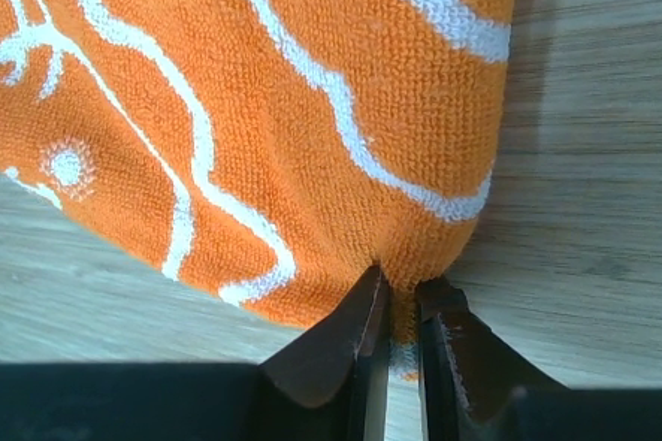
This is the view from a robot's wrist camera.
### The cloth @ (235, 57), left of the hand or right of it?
Left.

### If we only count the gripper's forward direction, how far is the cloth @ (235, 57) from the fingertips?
3.1 cm.

